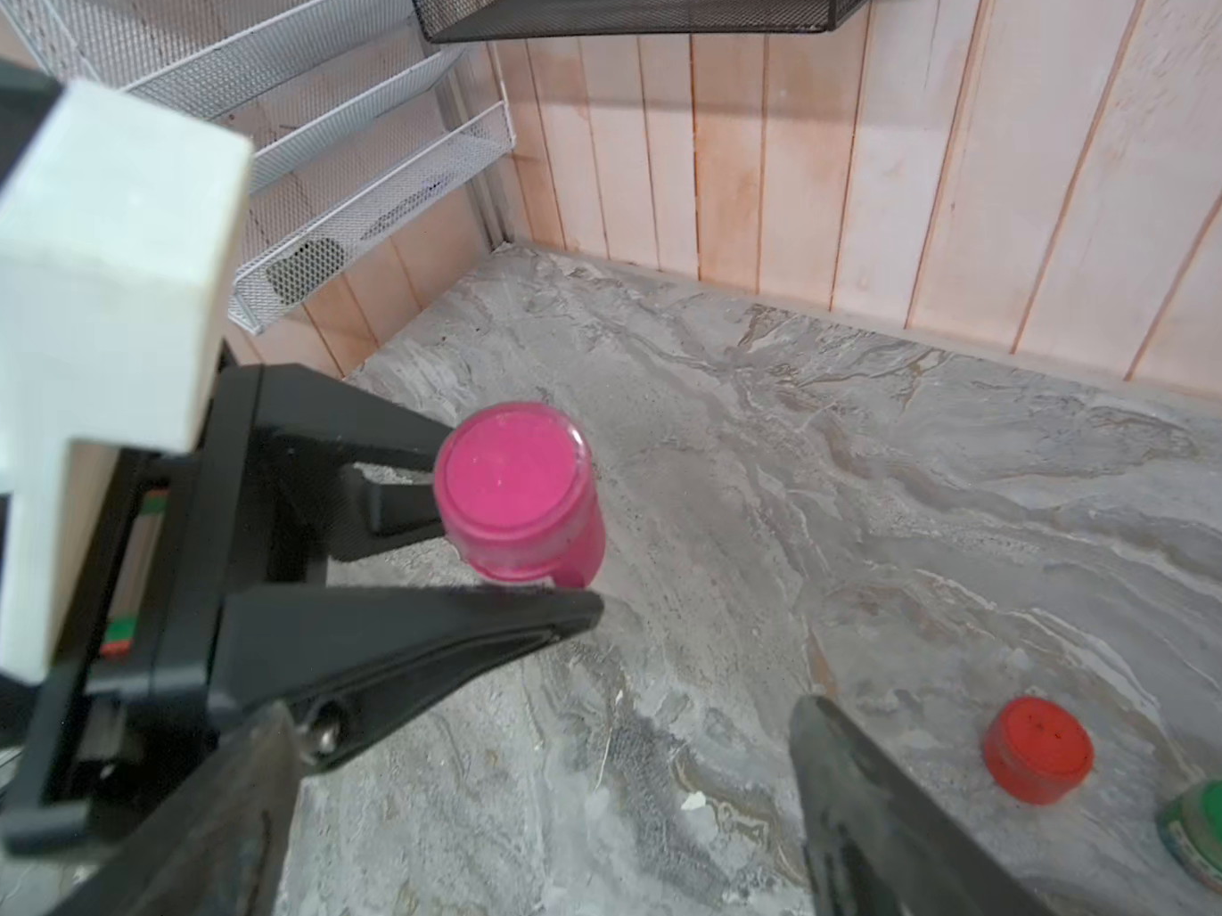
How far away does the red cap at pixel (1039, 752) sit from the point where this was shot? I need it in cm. 26.3 cm
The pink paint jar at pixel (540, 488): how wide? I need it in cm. 3.1 cm
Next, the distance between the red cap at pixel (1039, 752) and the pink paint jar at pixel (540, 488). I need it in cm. 29.3 cm
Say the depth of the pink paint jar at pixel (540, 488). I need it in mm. 117 mm
